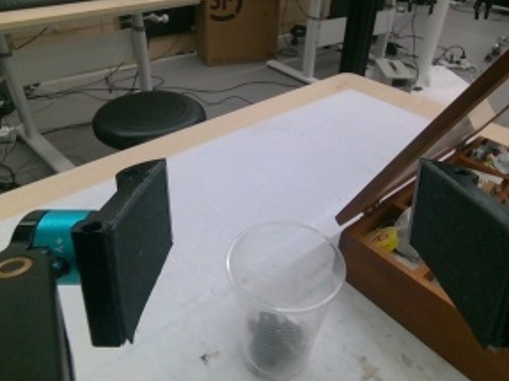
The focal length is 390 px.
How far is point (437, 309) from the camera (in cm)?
26.8
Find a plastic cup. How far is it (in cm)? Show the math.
Location: (284, 263)
Opposite edges: (244, 359), (303, 226)
Apparent size = √((303 − 244)² + (359 − 226)²) = 145 px
Real size ≈ 9.8 cm
Depth = focal length × real size ÷ apparent size = 390 × 9.8 ÷ 145 = 26.4 cm
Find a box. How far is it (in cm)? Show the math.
Location: (236, 16)
Opposite edges: (195, 16), (279, 16)
Apparent size = 279 − 195 = 84 px
Real size ≈ 55.5 cm
Depth = focal length × real size ÷ apparent size = 390 × 55.5 ÷ 84 = 257.7 cm
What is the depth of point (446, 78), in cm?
238.4
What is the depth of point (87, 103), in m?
2.088
